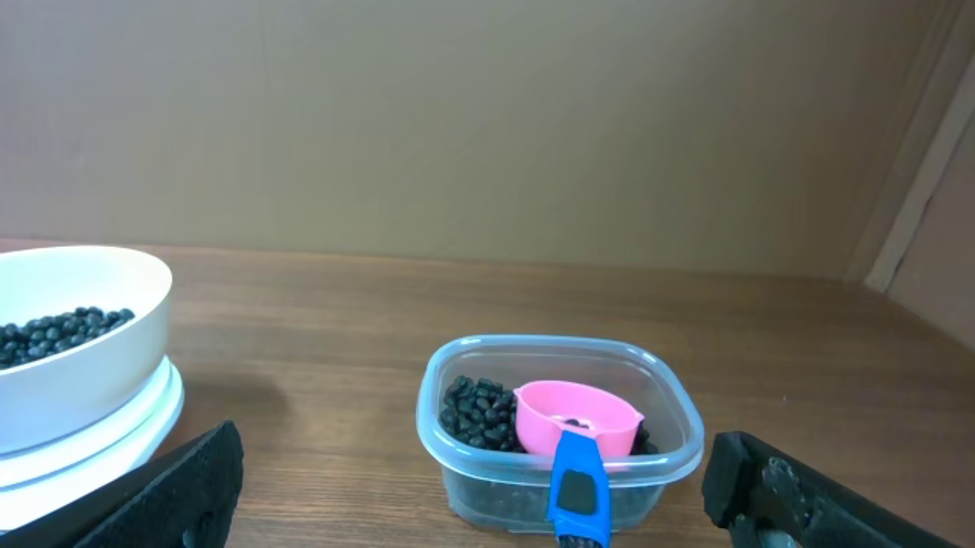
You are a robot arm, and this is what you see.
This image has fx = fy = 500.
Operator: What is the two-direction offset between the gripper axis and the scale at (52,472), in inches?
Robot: 9.4 inches left; 5.6 inches down
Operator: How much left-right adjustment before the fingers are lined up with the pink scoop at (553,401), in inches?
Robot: 1.8 inches right
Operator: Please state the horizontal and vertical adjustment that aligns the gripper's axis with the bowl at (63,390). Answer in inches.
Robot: 8.6 inches left; 3.5 inches down
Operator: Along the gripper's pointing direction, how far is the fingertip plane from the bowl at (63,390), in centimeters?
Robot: 13.3 centimeters
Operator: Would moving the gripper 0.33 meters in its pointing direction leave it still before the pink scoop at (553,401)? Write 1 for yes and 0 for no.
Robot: 0
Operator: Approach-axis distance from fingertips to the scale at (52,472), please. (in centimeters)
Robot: 12.7 centimeters
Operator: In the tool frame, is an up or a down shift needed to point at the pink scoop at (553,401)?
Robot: down
